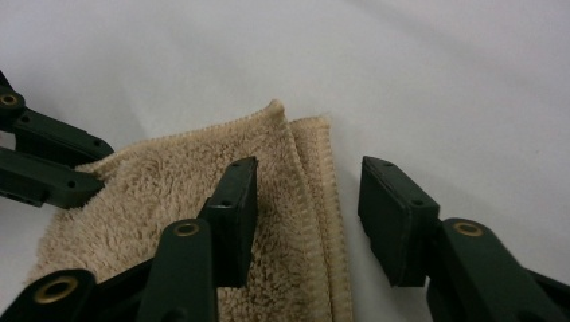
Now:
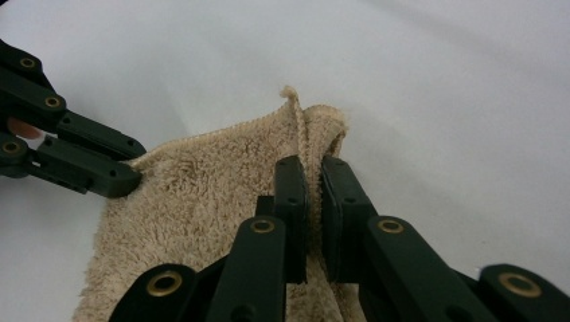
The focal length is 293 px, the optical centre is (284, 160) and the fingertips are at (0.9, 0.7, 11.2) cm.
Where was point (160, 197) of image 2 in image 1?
[118, 198]
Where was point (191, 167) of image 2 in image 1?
[156, 166]
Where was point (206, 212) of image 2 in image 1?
[166, 215]
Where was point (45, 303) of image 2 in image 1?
out of view
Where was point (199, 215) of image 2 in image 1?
[158, 217]
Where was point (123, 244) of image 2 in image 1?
[70, 250]
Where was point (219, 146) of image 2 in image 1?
[189, 148]
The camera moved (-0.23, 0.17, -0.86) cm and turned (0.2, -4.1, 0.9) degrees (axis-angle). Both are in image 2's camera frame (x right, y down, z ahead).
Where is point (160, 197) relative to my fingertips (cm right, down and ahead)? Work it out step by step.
Match in image 1: (118, 198)
Lens distortion: small
With the camera's turn undone = (118, 198) rotated by (-0.2, 4.1, -0.9) degrees = (145, 200)
Parallax in x = 145 − 160 = -15 px
Pixels from centre = 145 − 284 = -139 px
Depth = (focal length × move right − pixels from centre × move ahead) ÷ parallax = (293 × (-0.23) − (-139) × (-0.86)) ÷ (-15) = (-67.39 − 119.54) ÷ (-15) = -186.93 ÷ (-15) = 12.5 cm
Right of the camera = (x − centre x) × depth ÷ focal length = (160 − 284) × 12.5 ÷ 293 = -5.3 cm
Down from the camera = (y − centre y) × depth ÷ focal length = (197 − 160) × 12.5 ÷ 293 = 1.6 cm
From the fingertips = (right, down, depth) − fingertips = (-5.3, 1.6, 12.5) − (0.9, 0.7, 11.2) = (-6.2, 0.9, 1.3) cm
If I closed now, would that point be between the fingertips? no
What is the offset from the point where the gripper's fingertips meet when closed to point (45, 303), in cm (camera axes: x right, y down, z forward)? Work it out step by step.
Match in image 1: out of view, so can't triangulate
Depth ≈ 14.8 cm
Right of the camera = (x − centre x) × depth ÷ focal length = (45 − 284) × 14.8 ÷ 293 = -12.1 cm
Down from the camera = (y − centre y) × depth ÷ focal length = (303 − 160) × 14.8 ÷ 293 = 7.2 cm
From the fingertips = (right, down, depth) − fingertips = (-12.1, 7.2, 14.8) − (0.9, 0.7, 11.2) = (-13.0, 6.5, 3.6) cm
If I closed now, would that point be between the fingertips? no
